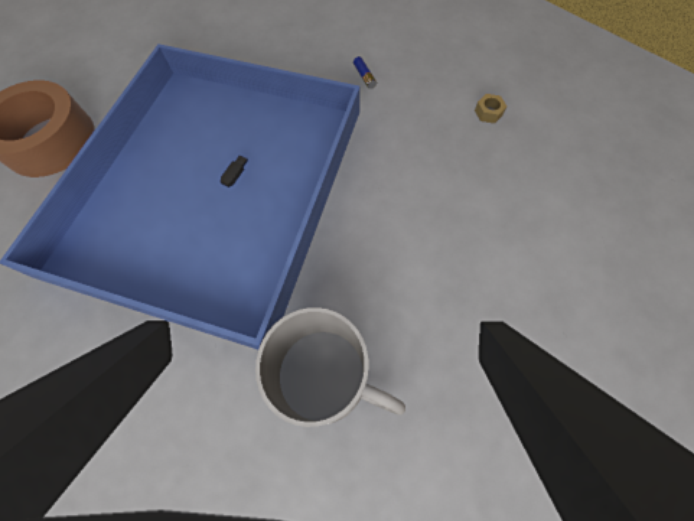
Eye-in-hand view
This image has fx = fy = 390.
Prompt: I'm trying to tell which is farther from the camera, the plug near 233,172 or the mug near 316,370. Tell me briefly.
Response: the plug

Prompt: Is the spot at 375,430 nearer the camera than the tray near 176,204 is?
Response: yes

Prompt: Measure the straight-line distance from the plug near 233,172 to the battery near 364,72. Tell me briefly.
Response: roughly 224 millimeters

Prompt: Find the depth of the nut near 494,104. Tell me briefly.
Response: Looks like 494 millimeters.

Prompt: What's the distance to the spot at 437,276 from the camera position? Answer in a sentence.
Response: That's 420 millimeters.

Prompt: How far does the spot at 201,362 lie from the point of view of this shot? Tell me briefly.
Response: Roughly 395 millimeters from the viewpoint.

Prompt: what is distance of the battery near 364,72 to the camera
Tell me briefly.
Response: Roughly 511 millimeters from the viewpoint.

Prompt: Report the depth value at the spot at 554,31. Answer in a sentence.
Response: The spot at 554,31 sits about 550 millimeters away.

